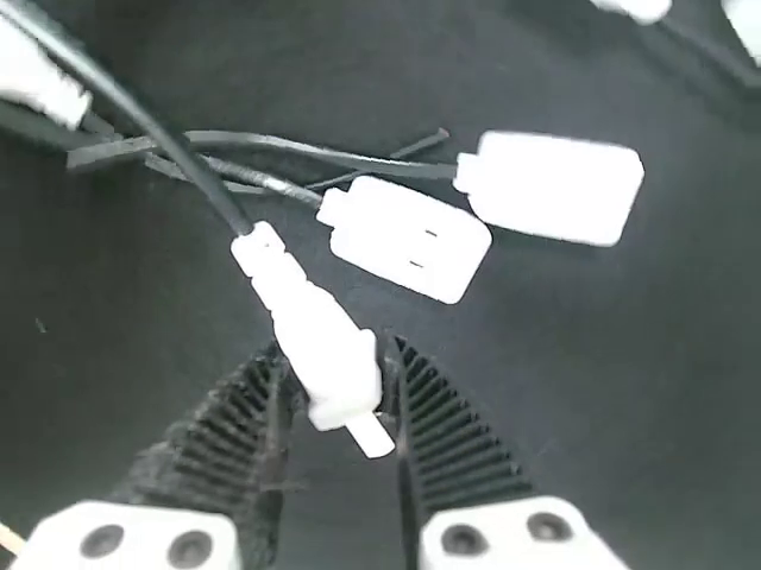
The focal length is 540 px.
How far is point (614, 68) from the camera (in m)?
0.183
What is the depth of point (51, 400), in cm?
22.1
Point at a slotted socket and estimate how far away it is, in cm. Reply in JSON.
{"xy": [410, 238], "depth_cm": 18.2}
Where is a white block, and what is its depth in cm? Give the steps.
Pixel: (553, 185)
Edges: (539, 235), (555, 137)
Size in pixels = √((555 − 539)² + (235 − 137)²) = 99 px
True size ≈ 3.4 cm
Depth = focal length × true size / size in pixels = 540 × 3.4 / 99 = 18.5 cm
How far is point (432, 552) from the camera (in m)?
0.072
